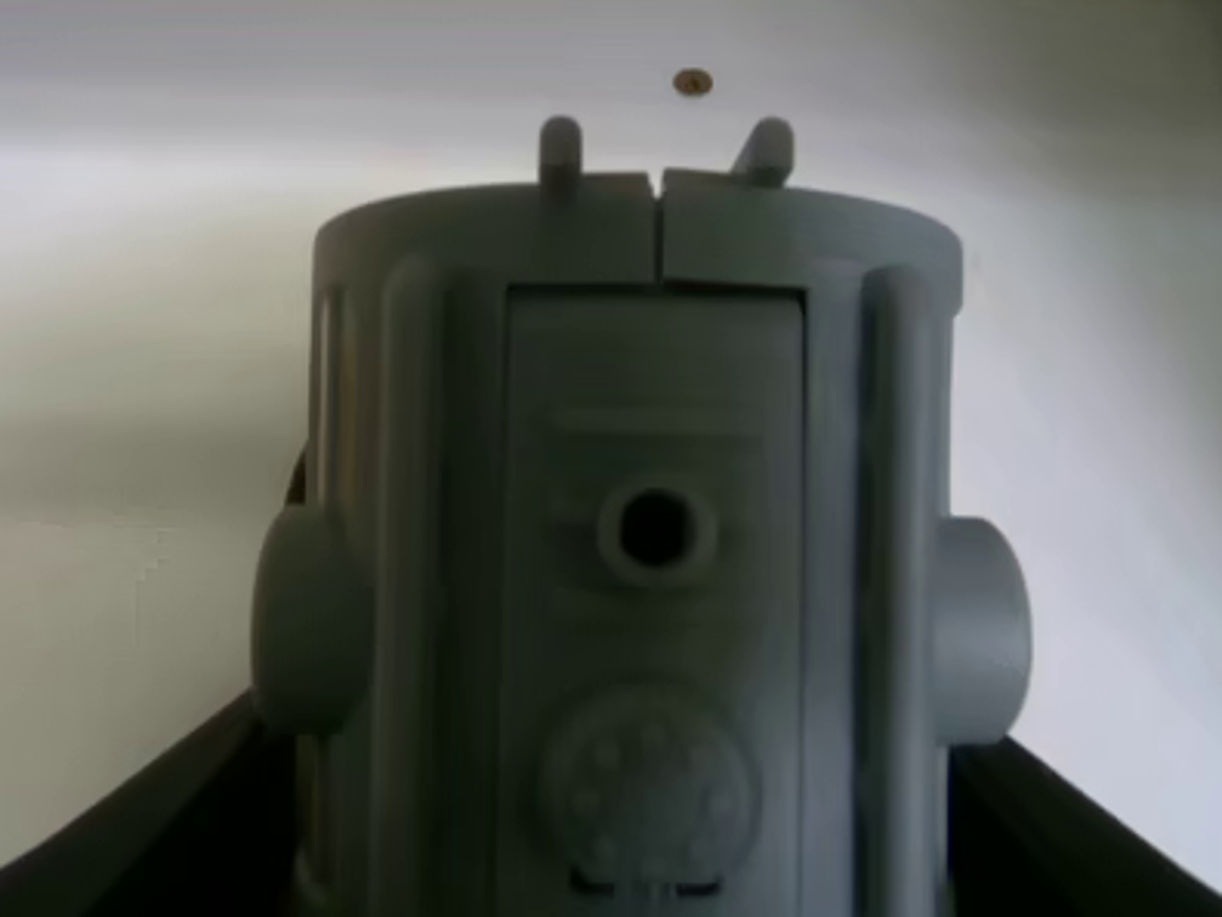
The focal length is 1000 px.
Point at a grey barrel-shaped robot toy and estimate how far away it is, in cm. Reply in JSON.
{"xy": [643, 622], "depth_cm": 6.3}
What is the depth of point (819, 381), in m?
0.07
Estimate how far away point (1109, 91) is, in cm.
19.6
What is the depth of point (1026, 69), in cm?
19.9
